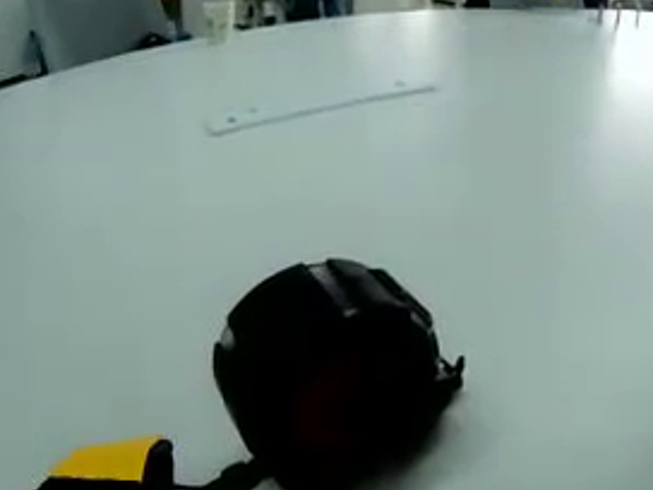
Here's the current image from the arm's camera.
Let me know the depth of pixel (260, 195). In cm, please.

That's 44 cm.

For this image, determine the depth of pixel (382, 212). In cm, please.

40 cm.

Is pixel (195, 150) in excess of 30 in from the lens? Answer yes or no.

No.

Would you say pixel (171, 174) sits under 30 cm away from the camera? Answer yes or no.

No.

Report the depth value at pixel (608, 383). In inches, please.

9 in, roughly.

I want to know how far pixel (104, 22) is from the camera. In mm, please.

About 1157 mm from the camera.

